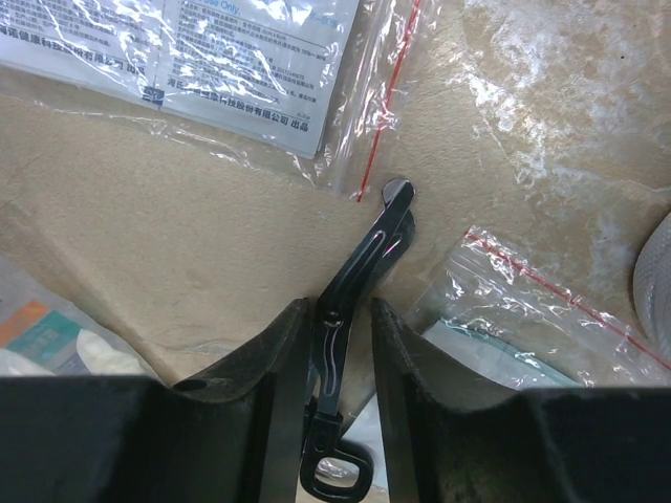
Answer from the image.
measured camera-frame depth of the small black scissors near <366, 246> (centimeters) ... 13.8
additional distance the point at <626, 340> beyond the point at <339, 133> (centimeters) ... 2.4
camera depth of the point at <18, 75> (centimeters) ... 12.7
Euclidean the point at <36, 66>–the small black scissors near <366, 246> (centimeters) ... 10.9
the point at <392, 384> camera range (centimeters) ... 7.4
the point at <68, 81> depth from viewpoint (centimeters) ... 11.7
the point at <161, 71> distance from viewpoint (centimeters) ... 11.5
